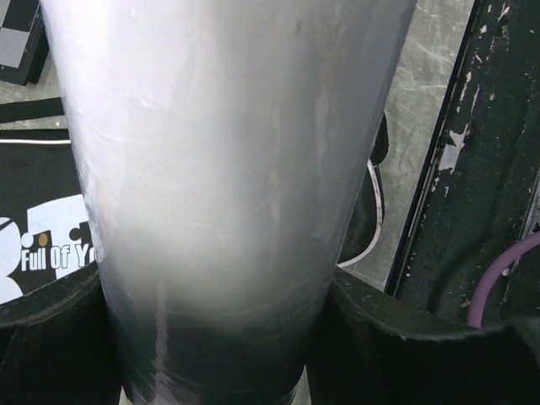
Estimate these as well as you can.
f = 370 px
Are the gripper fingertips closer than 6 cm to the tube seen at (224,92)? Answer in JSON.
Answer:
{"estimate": false}
